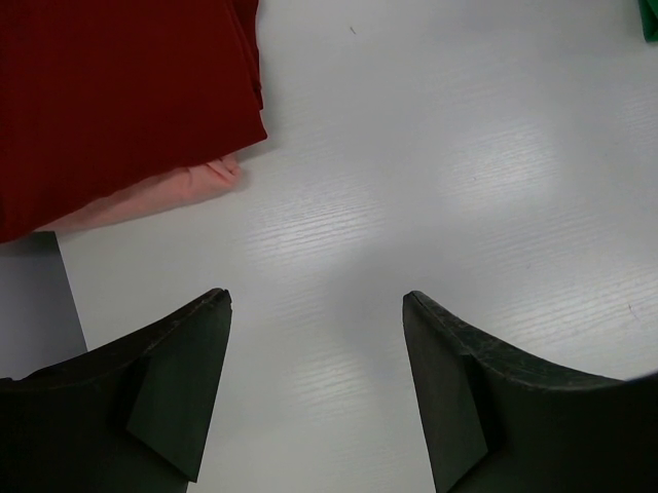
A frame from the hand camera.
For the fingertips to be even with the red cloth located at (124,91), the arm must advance 6 in.
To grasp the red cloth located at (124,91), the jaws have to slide left.
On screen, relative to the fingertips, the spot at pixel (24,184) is higher.
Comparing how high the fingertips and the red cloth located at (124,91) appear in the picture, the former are lower.
